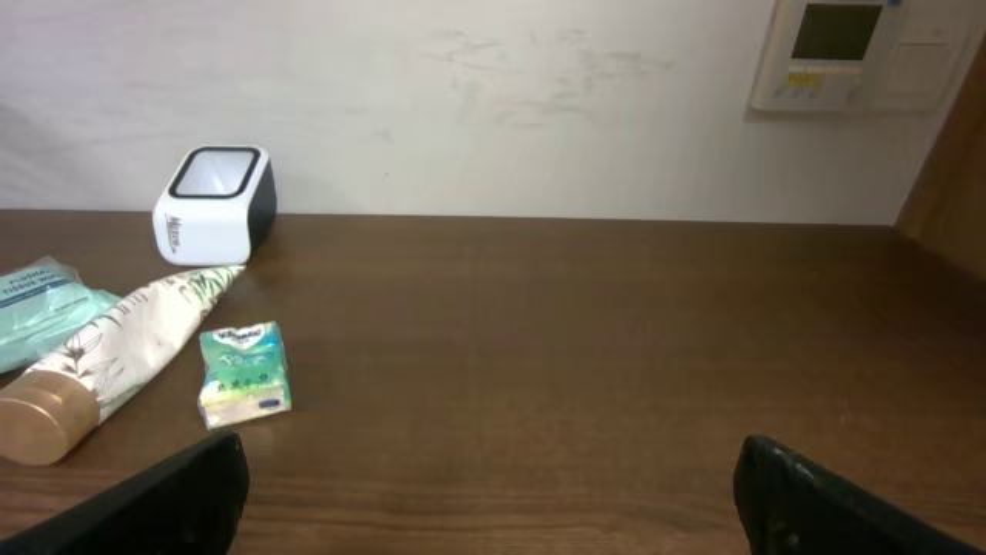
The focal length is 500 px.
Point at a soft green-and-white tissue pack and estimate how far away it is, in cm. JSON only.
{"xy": [244, 393], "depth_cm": 31.3}
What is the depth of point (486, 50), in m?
0.537
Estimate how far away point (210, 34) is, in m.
0.522
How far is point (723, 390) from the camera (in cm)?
36.7
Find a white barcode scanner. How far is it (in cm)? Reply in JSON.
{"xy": [217, 202], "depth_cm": 47.7}
